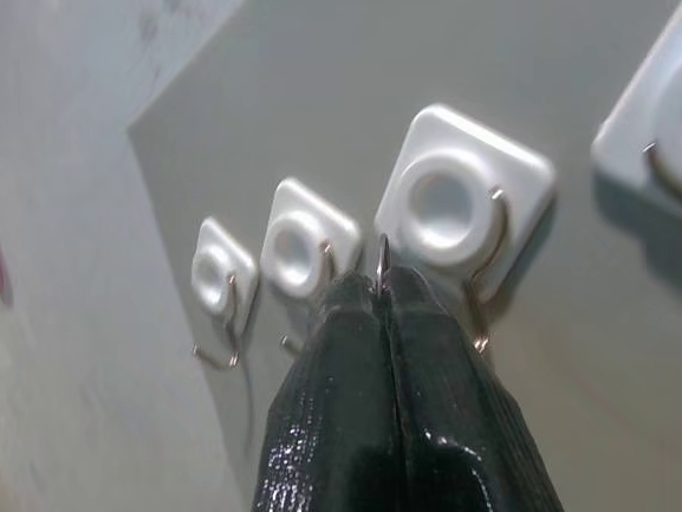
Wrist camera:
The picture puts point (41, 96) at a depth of 0.31 meters.
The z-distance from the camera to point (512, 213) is 0.11 meters.
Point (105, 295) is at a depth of 0.31 meters.
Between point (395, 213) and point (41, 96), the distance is 0.29 meters.
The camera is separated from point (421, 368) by 0.07 meters.
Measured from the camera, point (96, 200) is 0.28 meters away.
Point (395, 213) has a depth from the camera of 0.13 meters.
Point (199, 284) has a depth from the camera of 0.21 meters.
